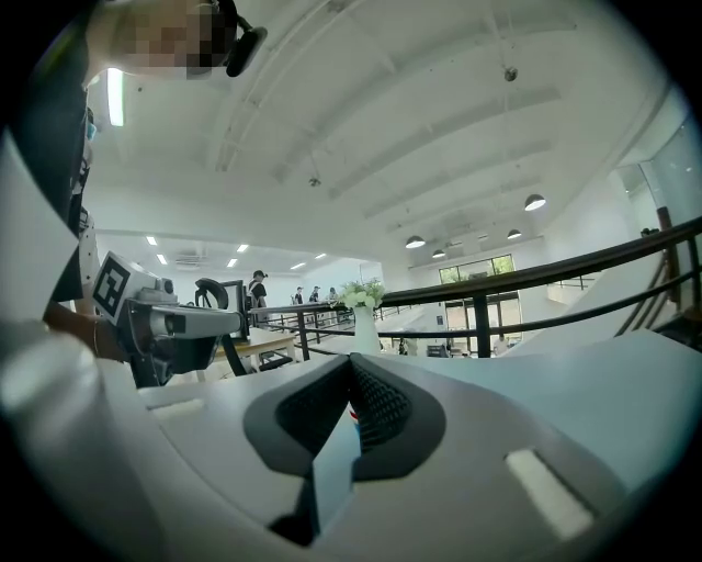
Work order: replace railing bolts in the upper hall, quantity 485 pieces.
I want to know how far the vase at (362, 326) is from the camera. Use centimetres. 59 cm.
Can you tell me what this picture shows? It is a fisheye view past a gripper's dark textured fingers into a bright, white-walled hall with railings, hanging lamps and several people.
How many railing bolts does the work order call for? The work order calls for 485 pieces.
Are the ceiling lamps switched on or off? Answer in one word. On
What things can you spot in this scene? I can see gripper fingers, a second device with a black-and-white marker, pale flowers, dark railings, ceiling lamps, windows and people.
